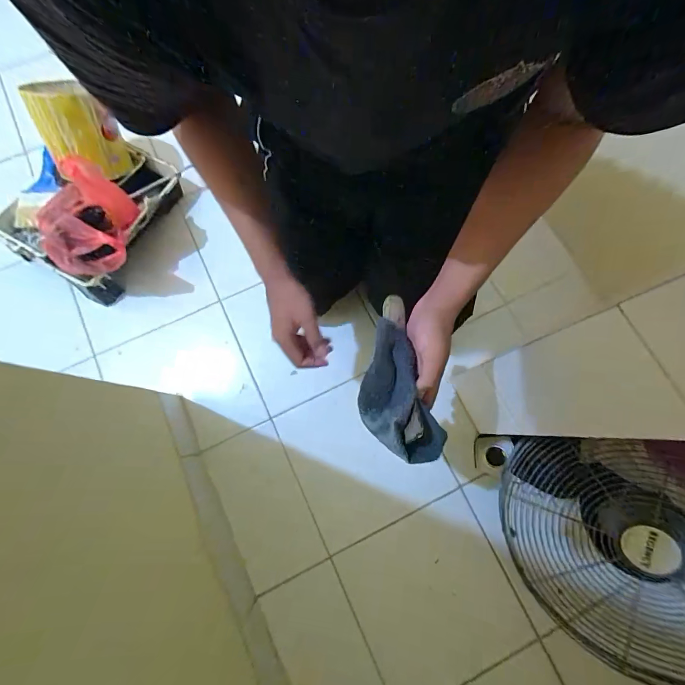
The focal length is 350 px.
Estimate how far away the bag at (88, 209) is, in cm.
69.3
